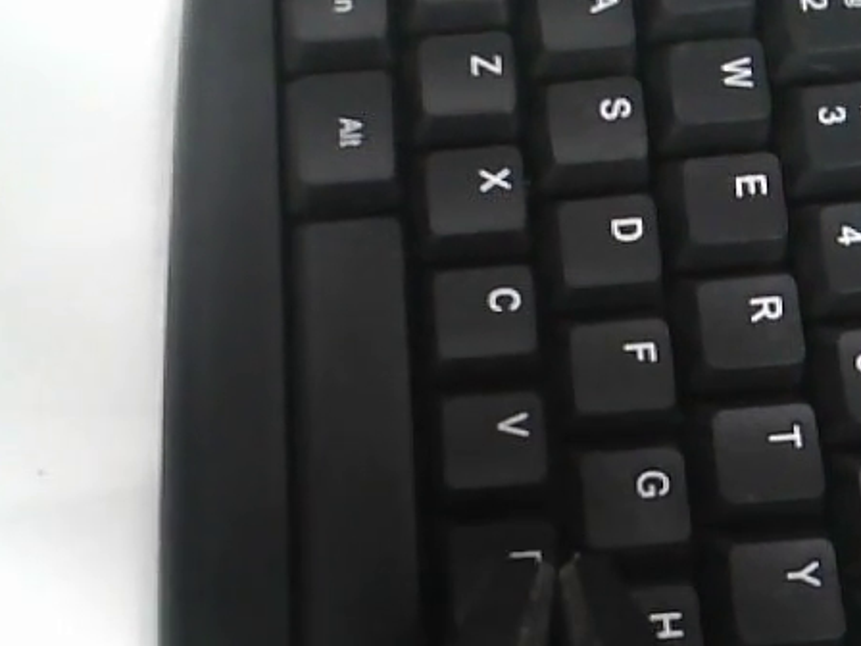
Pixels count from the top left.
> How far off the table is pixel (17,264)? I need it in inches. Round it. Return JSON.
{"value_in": 0}
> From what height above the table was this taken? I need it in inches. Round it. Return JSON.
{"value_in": 6}
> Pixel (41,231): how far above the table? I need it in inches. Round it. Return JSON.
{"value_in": 0}
